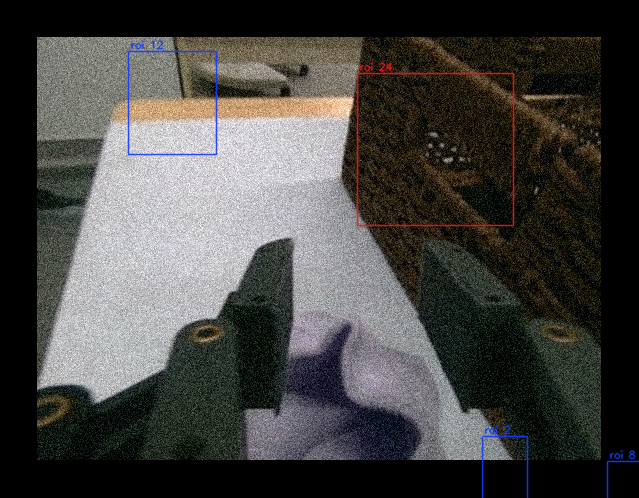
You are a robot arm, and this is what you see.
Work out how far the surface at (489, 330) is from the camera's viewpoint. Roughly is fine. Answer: ~0.07 metres
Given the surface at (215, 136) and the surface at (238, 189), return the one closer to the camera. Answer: the surface at (238, 189)
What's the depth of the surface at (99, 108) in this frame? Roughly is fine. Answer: ~1.30 metres
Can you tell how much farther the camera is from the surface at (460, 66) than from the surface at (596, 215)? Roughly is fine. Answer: ~0.05 metres
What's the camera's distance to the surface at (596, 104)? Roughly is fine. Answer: ~0.34 metres
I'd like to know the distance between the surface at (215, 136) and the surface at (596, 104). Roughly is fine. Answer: ~0.34 metres
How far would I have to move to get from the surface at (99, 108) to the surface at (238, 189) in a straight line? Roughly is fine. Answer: ~1.29 metres
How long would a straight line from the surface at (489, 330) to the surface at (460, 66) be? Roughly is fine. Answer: ~0.14 metres
